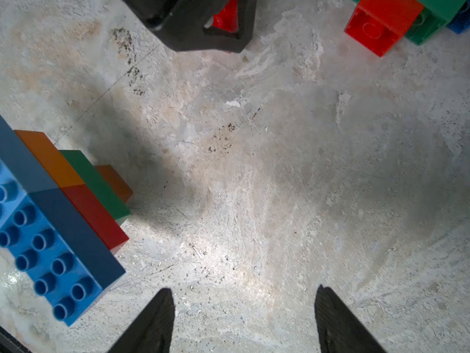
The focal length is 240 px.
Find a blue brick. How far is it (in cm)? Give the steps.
Location: (47, 236)
Edge pixels: (19, 204), (95, 301)
Apparent size = √((95 - 19)² + (301 - 204)²) = 123 px
True size ≈ 6.3 cm
Depth = focal length × true size / apparent size = 240 × 6.3 / 123 = 12.3 cm
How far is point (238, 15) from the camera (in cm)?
14.8
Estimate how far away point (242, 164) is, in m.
0.19
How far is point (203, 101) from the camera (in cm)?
18.9
